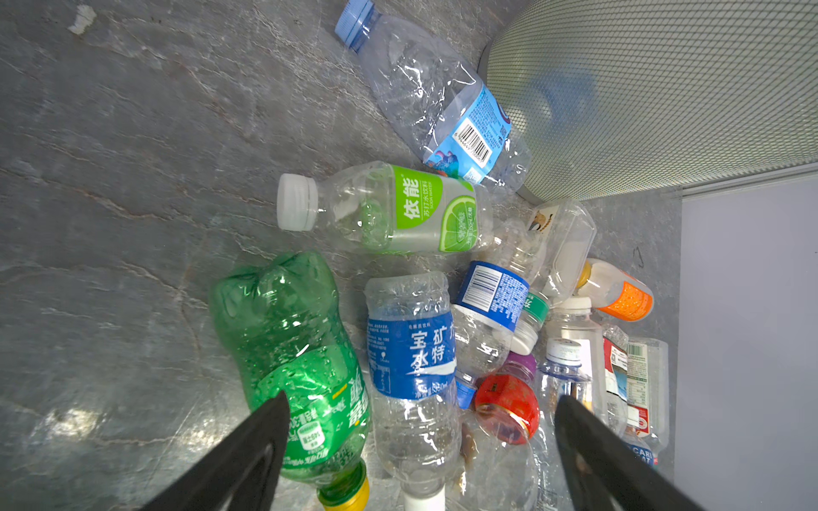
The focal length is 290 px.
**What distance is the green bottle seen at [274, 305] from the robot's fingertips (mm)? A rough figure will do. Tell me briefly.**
87 millimeters in a straight line.

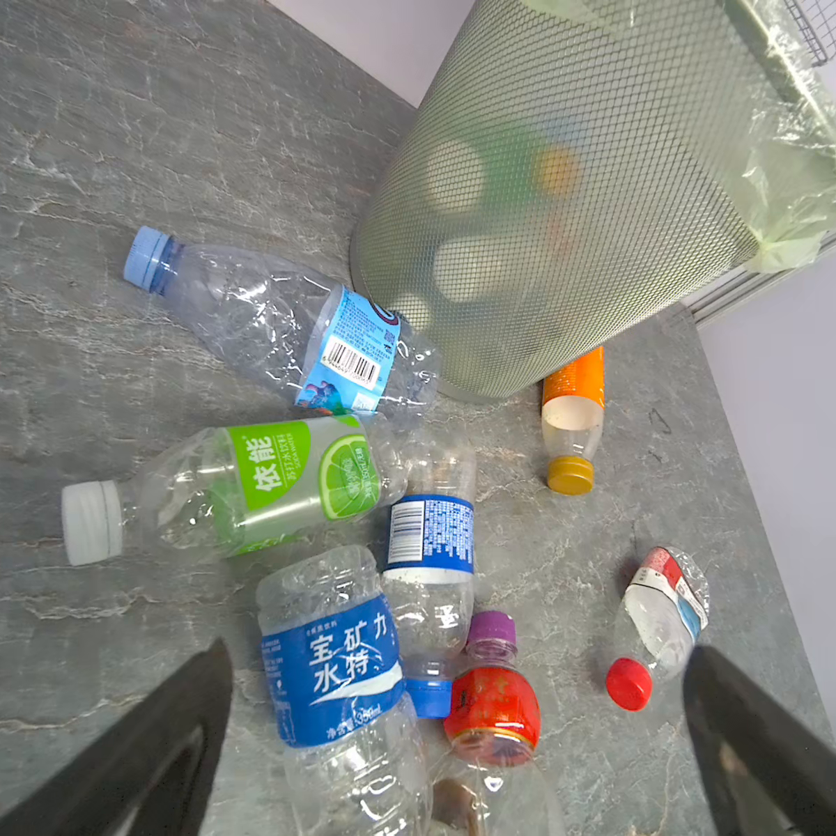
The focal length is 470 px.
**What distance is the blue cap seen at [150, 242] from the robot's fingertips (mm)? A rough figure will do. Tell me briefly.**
270 millimeters in a straight line.

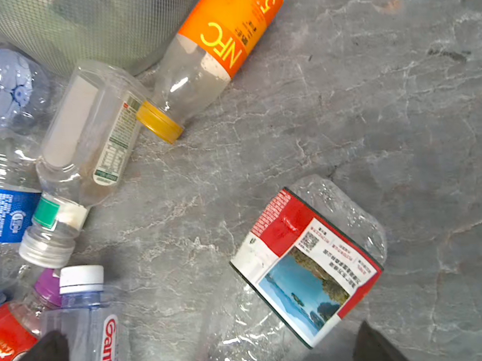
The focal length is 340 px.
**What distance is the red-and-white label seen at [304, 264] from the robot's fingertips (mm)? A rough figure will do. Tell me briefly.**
134 millimeters in a straight line.

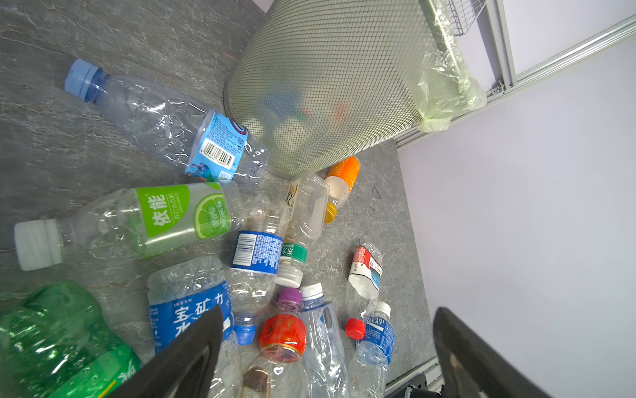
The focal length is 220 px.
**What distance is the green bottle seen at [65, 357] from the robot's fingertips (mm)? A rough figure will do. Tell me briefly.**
171 millimeters in a straight line.

